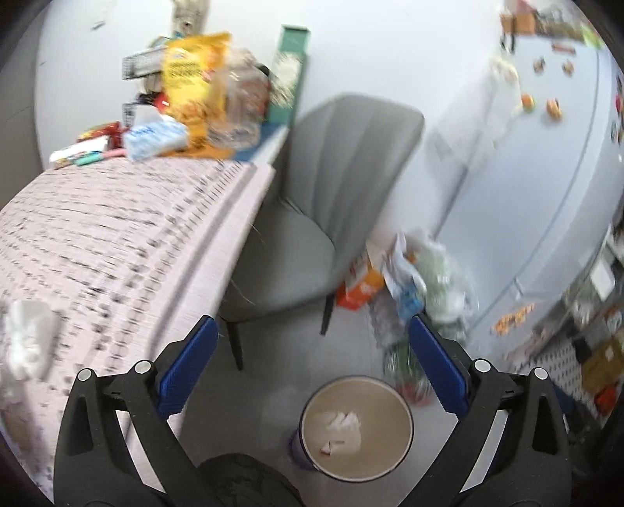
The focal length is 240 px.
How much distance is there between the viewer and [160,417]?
0.146 feet

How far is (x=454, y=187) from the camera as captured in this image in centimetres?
89.0

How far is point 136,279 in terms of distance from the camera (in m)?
0.179

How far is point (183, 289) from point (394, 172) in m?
0.452

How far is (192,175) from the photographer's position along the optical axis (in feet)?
1.130

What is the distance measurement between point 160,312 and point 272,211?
0.693 meters

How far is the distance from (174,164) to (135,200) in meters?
0.132

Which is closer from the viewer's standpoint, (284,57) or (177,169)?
(177,169)

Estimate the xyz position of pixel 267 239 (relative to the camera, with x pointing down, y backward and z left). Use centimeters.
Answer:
(-3.1, -71.7, 13.4)

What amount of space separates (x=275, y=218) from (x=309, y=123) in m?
0.350

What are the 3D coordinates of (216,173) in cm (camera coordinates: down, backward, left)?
(-12.5, -35.9, 15.6)

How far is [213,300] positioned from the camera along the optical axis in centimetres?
19.0

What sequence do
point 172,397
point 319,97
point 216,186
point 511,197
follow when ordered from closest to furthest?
point 172,397, point 216,186, point 511,197, point 319,97

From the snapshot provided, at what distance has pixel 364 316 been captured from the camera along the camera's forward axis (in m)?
1.099

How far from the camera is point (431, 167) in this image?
85.2cm

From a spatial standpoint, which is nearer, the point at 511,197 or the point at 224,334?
the point at 511,197

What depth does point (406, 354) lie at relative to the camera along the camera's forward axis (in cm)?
78.4

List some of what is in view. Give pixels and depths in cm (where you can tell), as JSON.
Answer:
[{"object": "table", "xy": [116, 233], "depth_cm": 21.5}, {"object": "white wad", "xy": [25, 343]}]
